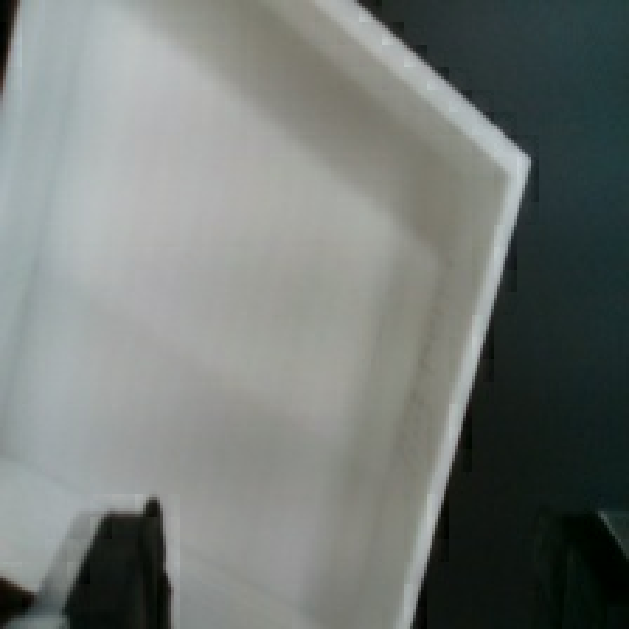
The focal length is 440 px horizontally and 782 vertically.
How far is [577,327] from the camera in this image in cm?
15.5

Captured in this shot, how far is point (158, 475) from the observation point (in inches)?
5.32

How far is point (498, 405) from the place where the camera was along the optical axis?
15.2cm

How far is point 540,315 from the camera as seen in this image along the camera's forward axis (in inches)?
5.99

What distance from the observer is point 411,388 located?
0.482ft

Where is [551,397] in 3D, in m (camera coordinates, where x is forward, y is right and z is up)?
(0.156, 0.081, -0.017)

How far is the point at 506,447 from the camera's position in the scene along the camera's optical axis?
15.4 cm

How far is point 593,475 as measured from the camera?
0.161m

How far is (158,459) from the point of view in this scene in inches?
5.31

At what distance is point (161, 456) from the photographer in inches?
5.31

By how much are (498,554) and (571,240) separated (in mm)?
66

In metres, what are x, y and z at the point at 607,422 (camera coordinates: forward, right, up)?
(0.161, 0.104, -0.023)

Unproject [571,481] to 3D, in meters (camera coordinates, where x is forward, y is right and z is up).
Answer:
(0.160, 0.091, -0.035)
